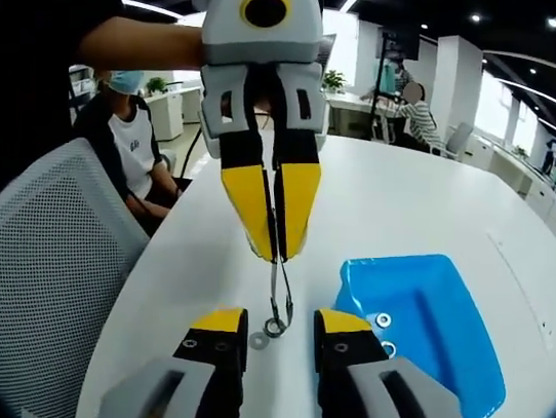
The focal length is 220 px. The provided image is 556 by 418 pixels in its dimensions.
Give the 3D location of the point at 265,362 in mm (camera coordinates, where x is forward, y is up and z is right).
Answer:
(139, -119, -11)

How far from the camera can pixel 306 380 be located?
126 mm

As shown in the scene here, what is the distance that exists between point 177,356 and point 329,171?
0.42 metres

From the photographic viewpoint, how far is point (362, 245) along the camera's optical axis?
254mm

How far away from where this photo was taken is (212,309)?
17.6 cm

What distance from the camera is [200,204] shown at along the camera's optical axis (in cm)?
31.0

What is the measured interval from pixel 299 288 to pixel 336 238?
0.298 ft

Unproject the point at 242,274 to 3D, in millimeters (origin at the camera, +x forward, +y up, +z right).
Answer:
(212, -67, -36)

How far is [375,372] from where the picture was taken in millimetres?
50

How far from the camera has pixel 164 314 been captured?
16.3cm

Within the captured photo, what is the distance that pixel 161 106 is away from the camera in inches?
102.99

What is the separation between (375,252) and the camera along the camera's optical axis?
0.805 feet

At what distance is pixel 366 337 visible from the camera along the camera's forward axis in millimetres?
73

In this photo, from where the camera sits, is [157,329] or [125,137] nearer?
[157,329]

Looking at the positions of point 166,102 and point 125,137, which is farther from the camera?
point 166,102

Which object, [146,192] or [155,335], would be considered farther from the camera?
[146,192]

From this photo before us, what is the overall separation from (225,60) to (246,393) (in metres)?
0.23

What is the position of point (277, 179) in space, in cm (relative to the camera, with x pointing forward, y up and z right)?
(11.0, 1.5, 0.0)

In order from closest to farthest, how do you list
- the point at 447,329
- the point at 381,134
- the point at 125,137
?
1. the point at 447,329
2. the point at 125,137
3. the point at 381,134

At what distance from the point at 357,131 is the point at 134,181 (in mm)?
2637

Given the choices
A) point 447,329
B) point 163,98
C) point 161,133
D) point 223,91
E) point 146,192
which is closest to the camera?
point 223,91

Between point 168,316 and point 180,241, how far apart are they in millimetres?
102

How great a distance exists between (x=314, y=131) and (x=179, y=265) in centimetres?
19.2
